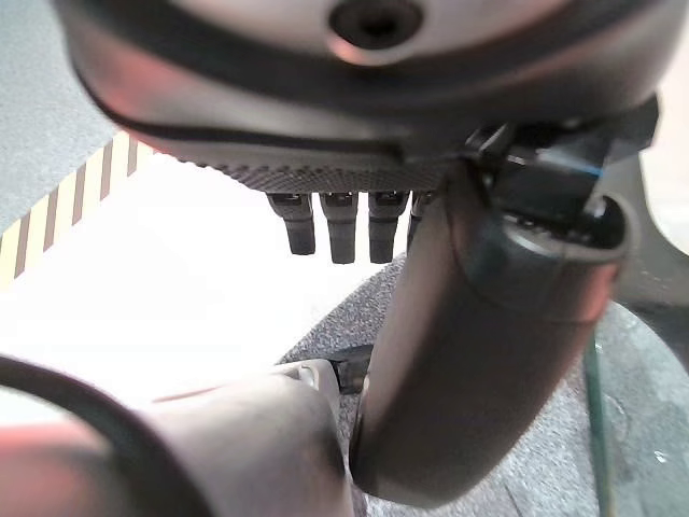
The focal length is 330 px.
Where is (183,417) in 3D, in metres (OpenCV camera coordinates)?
(-0.046, 0.037, 0.085)

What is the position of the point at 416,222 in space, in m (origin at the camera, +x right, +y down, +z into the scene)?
(0.023, -0.021, 0.134)

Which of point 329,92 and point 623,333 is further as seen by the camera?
point 623,333

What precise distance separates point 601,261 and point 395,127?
0.149 feet

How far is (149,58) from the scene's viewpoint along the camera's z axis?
52mm

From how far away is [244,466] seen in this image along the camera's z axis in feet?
0.278

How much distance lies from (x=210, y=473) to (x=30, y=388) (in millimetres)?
62

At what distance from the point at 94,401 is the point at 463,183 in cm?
9.0

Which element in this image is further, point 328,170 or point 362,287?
point 362,287

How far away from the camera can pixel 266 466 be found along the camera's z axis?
0.091 meters

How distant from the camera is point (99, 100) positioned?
6.2 cm

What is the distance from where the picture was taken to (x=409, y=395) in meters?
0.092

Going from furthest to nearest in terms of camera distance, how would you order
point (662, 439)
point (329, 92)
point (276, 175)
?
point (662, 439) > point (276, 175) > point (329, 92)

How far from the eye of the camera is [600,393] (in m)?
0.544

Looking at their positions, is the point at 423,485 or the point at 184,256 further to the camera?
the point at 184,256

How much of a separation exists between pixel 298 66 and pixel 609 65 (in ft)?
0.164

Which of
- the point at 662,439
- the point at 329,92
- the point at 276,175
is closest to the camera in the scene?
the point at 329,92

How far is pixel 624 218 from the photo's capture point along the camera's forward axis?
6.7 cm

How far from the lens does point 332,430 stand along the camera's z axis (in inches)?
5.15

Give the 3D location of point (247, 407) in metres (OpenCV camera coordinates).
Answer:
(-0.038, 0.045, 0.110)

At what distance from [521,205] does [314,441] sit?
0.331ft

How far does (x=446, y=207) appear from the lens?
7.6 cm

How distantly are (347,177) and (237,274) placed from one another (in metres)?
0.541
